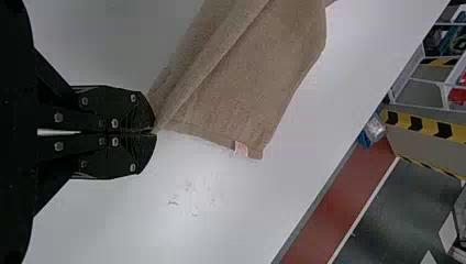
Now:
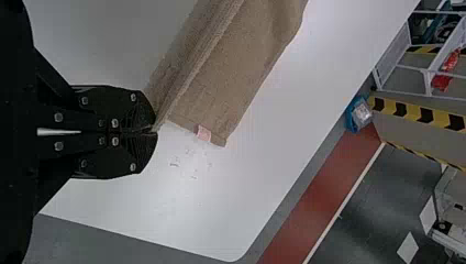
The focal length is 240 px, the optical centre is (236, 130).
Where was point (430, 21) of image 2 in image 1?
[444, 32]
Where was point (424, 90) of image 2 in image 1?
[441, 104]
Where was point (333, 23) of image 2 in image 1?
[346, 46]
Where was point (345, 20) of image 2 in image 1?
[359, 42]
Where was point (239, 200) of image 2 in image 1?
[245, 236]
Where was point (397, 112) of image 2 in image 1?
[412, 127]
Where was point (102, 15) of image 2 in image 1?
[96, 49]
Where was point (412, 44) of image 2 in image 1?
[426, 56]
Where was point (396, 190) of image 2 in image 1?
[412, 206]
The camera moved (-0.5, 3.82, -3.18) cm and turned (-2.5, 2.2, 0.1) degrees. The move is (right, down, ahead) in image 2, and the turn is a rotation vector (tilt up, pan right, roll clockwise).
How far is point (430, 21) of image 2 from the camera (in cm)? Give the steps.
Same point in image 1: (444, 32)
Lens distortion: small
With the camera's turn undone = (444, 32) rotated by (2.5, -2.2, -0.1) degrees = (432, 23)
Disparity in x = 432 - 430 = 2 px, too small to triangulate
Depth by eye ≈ 238.5 cm
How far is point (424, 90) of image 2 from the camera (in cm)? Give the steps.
Same point in image 1: (441, 104)
Lens distortion: small
With the camera's turn undone = (441, 104) rotated by (2.5, -2.2, -0.1) degrees = (427, 94)
Disparity in y = 94 - 90 = 4 px, too small to triangulate
Depth by eye ≈ 194.7 cm
